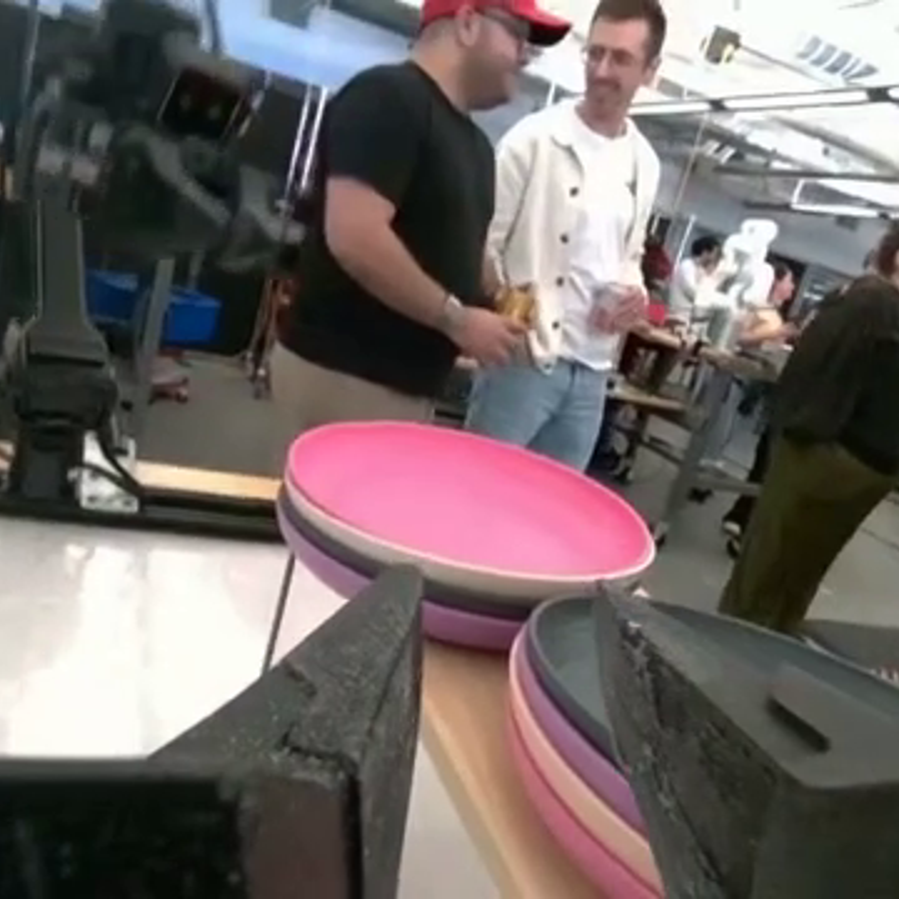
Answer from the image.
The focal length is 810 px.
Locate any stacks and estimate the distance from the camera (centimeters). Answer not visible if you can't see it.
(x=465, y=510), 45.9 centimeters

